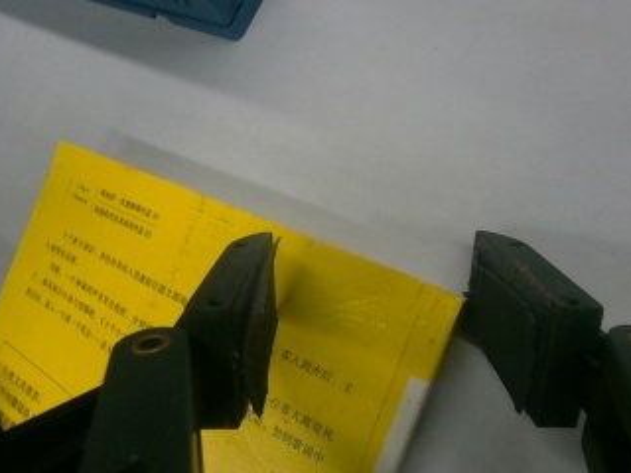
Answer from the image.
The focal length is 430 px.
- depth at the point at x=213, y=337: 7.0cm
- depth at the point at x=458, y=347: 10.4cm
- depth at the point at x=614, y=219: 9.7cm
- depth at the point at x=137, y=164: 16.7cm
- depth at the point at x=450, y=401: 10.4cm
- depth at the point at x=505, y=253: 8.0cm
